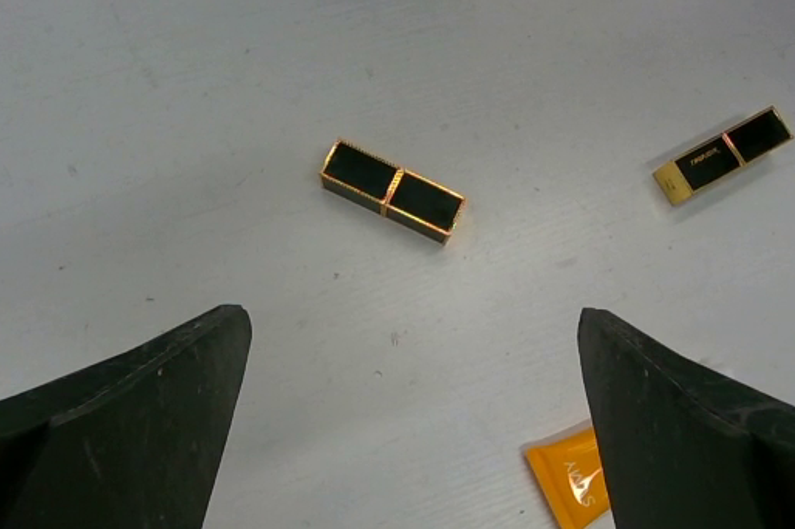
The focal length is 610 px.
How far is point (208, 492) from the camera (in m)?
0.127
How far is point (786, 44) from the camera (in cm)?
37.9
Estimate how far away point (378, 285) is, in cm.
32.2
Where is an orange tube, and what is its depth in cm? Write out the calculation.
Position in the image: (565, 464)
Opposite edges: (558, 439), (586, 524)
Span in pixels = √((586 - 558)² + (524 - 439)²) = 89 px
Physical span ≈ 4.2 cm
Depth = focal length × physical span / span in pixels = 610 × 4.2 / 89 = 28.8 cm
